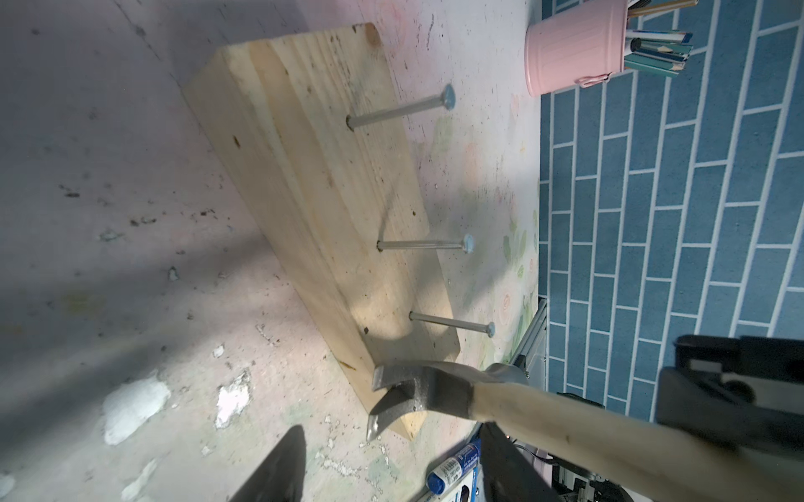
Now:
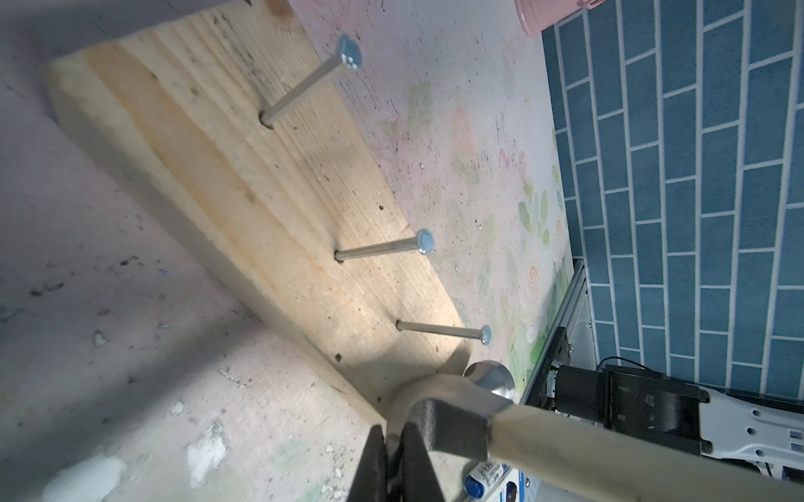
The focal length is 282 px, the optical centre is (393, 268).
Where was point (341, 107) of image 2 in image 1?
[400, 125]
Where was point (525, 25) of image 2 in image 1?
[529, 87]
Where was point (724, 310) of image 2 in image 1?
[654, 363]
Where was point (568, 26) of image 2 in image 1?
[562, 96]
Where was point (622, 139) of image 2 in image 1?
[593, 201]
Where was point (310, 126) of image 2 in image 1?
[378, 135]
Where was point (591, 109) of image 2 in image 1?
[571, 169]
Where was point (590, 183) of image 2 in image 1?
[561, 233]
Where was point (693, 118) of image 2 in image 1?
[649, 196]
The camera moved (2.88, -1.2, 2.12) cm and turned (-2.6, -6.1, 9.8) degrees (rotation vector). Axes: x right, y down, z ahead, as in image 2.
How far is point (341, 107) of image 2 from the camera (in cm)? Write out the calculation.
In image 1: (400, 125)
Lens distortion: small, but non-square pixels can throw off triangulation
Depth ≈ 12.1 cm
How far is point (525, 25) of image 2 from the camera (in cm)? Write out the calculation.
In image 1: (529, 87)
Lens distortion: small, but non-square pixels can throw off triangulation
Depth ≈ 37.9 cm
